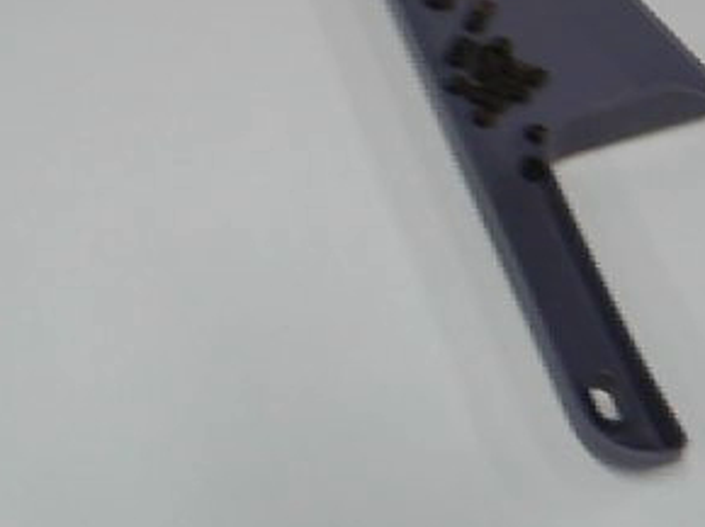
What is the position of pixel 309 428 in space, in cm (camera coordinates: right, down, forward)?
(-1.4, 5.6, 40.3)

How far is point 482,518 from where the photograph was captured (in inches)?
14.65

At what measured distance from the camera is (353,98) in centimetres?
49.3

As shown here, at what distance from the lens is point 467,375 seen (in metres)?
0.406

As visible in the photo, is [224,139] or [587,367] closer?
[587,367]

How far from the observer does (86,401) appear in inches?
16.63

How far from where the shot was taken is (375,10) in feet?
1.711

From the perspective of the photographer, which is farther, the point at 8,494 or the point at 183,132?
the point at 183,132

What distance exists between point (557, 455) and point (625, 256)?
8.7cm

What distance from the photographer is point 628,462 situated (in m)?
0.369

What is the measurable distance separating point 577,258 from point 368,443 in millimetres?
102

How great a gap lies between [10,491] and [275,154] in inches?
6.43

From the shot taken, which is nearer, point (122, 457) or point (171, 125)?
point (122, 457)

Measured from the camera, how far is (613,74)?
483 millimetres

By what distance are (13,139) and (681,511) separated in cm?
30.3

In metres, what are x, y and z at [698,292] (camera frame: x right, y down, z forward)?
(0.122, 0.010, 0.415)

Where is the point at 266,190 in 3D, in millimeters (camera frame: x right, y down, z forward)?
(-33, -28, 469)

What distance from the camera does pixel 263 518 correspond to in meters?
0.385

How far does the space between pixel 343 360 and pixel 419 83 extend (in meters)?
0.135

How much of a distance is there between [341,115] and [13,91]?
14.0 centimetres

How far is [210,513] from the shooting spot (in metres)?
0.389
